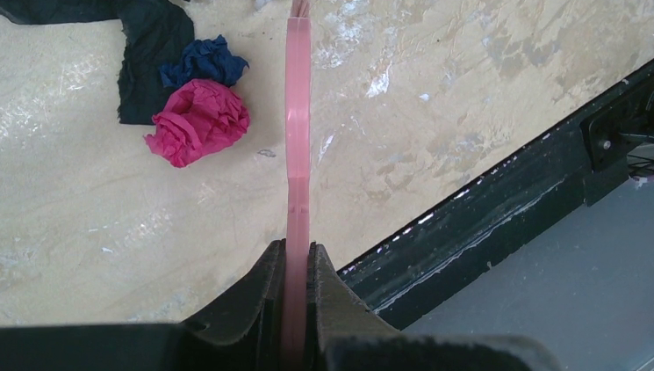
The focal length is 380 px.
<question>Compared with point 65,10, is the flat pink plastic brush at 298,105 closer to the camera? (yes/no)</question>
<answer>yes</answer>
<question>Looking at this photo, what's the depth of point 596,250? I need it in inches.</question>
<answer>19.4 in</answer>
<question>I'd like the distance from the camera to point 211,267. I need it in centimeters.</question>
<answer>32.6 cm</answer>
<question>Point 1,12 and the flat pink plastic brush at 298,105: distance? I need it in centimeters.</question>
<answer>20.2 cm</answer>
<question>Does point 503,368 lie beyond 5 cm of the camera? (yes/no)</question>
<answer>no</answer>
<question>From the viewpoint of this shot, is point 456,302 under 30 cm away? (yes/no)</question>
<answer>no</answer>
